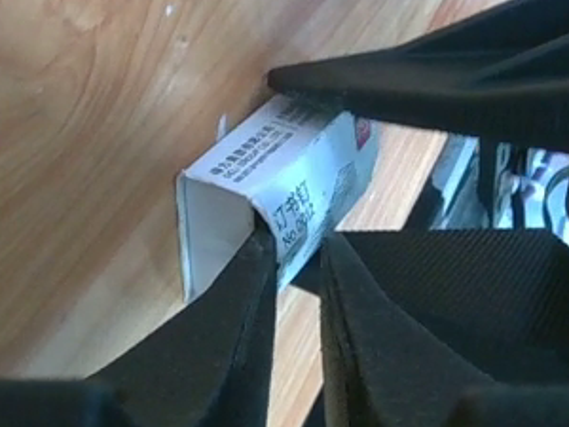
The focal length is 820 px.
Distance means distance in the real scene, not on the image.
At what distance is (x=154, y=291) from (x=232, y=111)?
0.04 meters

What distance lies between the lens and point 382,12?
0.724ft

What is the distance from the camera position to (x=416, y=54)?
171 mm

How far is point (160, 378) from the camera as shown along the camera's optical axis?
0.08 meters

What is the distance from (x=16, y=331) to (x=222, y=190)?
4.4 centimetres

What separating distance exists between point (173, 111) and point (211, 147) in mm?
17

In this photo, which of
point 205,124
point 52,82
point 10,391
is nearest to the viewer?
point 10,391

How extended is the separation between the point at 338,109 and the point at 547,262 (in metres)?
0.06

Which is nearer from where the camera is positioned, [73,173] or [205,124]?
[73,173]

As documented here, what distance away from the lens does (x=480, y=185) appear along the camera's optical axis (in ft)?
1.32

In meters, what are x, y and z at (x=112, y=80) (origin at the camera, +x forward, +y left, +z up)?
(0.123, 0.026, 0.020)

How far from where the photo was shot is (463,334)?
157 mm

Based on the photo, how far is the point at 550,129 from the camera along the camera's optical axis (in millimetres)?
140

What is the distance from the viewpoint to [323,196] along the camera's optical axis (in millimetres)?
165

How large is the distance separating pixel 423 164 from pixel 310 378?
0.318 ft

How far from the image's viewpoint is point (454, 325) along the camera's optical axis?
0.16m

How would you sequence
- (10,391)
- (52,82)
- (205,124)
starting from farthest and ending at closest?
1. (205,124)
2. (52,82)
3. (10,391)

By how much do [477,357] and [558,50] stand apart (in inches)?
2.41

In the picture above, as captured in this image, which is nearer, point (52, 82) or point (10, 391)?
point (10, 391)

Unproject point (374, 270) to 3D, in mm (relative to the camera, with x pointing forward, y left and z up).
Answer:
(173, -19, -12)

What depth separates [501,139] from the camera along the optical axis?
0.475 feet

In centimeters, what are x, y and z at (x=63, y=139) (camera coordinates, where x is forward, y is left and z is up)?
(11.6, 3.1, 1.1)
